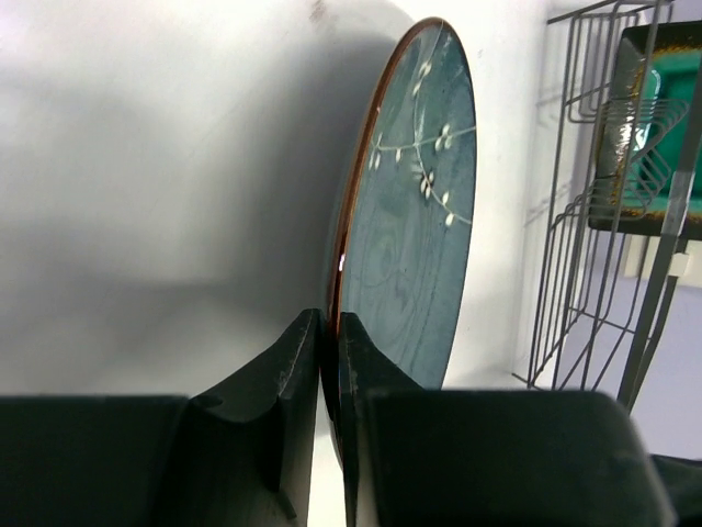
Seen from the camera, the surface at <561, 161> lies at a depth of 44 centimetres.
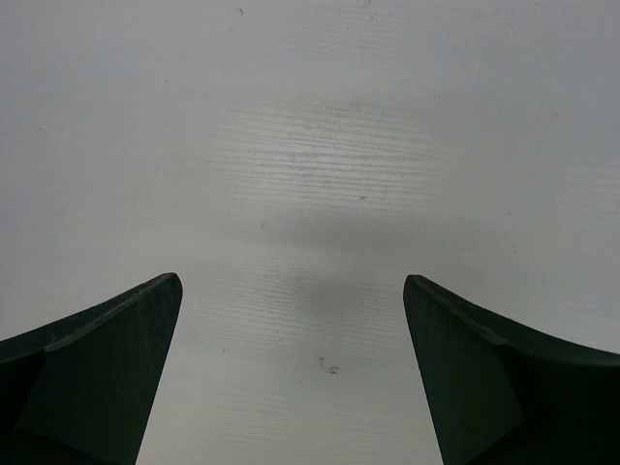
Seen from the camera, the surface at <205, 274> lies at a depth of 29 centimetres.
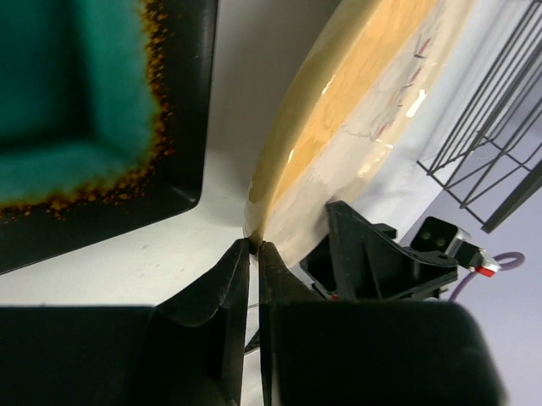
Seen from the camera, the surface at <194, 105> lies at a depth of 14 centimetres.
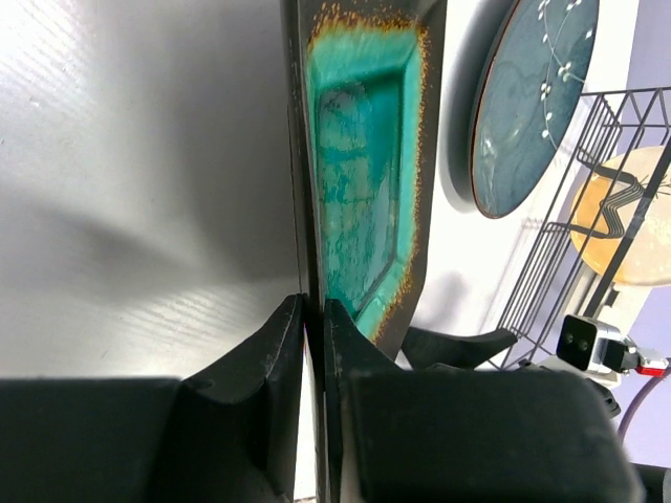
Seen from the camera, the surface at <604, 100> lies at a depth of 53 centimetres.
